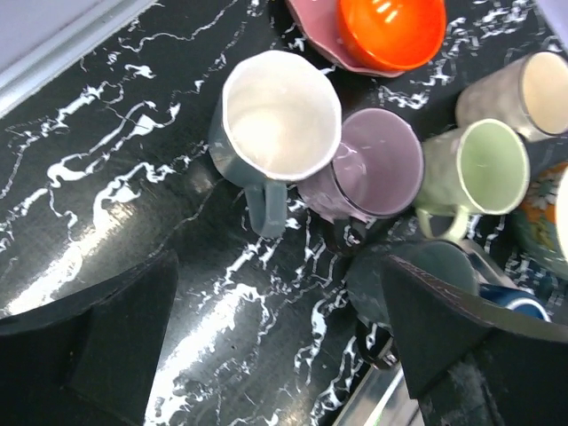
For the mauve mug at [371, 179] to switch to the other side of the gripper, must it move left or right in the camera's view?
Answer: left
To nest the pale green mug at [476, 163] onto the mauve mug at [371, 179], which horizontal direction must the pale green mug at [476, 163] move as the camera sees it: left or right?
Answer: left
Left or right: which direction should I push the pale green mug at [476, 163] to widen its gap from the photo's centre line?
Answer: right
